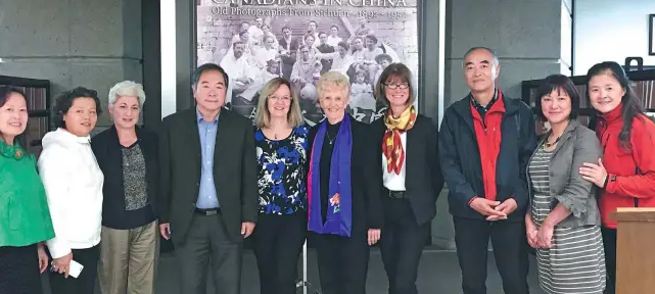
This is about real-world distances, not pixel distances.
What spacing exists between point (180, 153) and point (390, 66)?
115cm

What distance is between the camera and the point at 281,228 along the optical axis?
9.69ft

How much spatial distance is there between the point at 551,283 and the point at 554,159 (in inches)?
22.2

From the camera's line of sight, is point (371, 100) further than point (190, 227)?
Yes

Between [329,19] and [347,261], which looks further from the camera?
[329,19]

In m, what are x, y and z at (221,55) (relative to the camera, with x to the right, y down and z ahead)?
(-0.65, -0.56, 3.62)

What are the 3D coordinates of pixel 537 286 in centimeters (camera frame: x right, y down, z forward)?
(148, 98, 420)

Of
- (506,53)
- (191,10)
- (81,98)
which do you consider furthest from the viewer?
(506,53)

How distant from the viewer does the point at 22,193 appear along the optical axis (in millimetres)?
2399

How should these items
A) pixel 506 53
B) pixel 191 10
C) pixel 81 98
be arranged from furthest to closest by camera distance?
1. pixel 506 53
2. pixel 191 10
3. pixel 81 98

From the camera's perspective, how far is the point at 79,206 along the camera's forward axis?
8.64ft

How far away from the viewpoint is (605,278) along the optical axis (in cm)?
272

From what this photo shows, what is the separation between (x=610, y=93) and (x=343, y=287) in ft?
5.15

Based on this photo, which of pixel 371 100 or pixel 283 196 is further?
pixel 371 100

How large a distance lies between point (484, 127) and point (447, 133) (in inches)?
7.2

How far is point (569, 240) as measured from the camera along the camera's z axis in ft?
8.80

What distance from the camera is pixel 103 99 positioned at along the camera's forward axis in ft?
18.0

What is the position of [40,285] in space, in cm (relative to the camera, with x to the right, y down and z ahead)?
(-125, 60, 256)

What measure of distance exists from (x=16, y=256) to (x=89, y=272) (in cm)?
37

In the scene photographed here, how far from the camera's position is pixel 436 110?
12.5 ft

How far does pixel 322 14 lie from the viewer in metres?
3.66

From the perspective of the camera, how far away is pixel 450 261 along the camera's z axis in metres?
5.04

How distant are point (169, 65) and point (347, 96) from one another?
1.21 m
